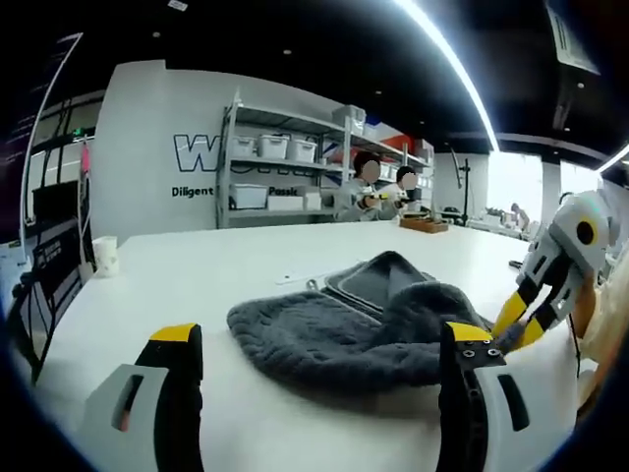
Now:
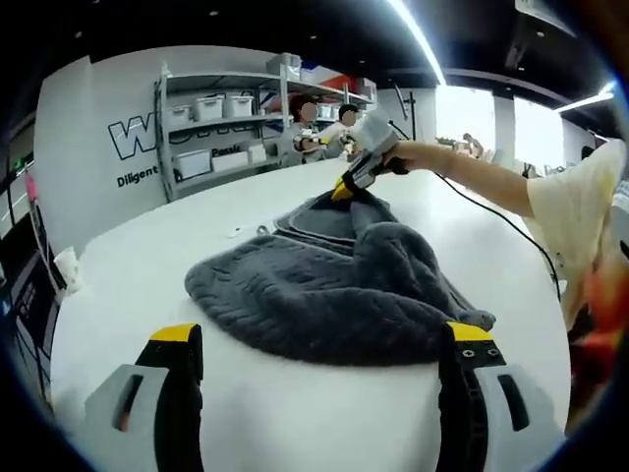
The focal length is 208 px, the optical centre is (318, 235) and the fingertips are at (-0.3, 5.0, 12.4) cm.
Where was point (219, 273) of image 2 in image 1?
[263, 316]
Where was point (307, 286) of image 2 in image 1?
[347, 348]
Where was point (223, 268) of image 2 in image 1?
[268, 313]
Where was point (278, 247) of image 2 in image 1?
[325, 305]
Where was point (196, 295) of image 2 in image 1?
[236, 330]
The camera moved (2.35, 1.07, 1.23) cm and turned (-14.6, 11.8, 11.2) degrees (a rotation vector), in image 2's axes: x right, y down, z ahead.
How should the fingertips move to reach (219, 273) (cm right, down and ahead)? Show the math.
Match in image 1: (263, 316)
Lens distortion: too large to triangulate
Estimated depth ≈ 23.4 cm
Right of the camera ≈ -12.2 cm
Down from the camera ≈ 4.8 cm
Offset = (right, down, depth) - fingertips = (-12.2, 4.8, 23.4) - (-0.3, 5.0, 12.4) = (-11.9, -0.2, 11.0) cm
Between the fingers? no
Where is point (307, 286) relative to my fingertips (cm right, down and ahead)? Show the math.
Match in image 1: (347, 348)
Lens distortion: too large to triangulate
Estimated depth ≈ 21.8 cm
Right of the camera ≈ -1.2 cm
Down from the camera ≈ 5.5 cm
Offset = (right, down, depth) - fingertips = (-1.2, 5.5, 21.8) - (-0.3, 5.0, 12.4) = (-0.9, 0.5, 9.4) cm
Between the fingers? no
